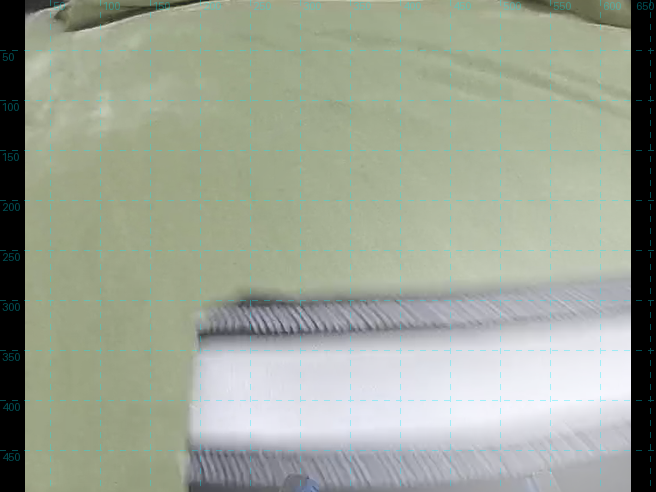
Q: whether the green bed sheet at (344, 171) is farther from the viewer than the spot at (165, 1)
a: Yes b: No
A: b
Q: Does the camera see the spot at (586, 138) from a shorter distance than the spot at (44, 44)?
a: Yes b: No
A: a
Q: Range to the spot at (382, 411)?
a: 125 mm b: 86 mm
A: a
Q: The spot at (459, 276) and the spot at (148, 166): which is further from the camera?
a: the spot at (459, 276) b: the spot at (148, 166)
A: b
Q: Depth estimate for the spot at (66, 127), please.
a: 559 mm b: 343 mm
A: b
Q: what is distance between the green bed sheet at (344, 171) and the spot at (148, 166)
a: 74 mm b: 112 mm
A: b
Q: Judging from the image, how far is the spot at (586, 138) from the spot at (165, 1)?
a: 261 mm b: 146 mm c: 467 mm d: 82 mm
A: c
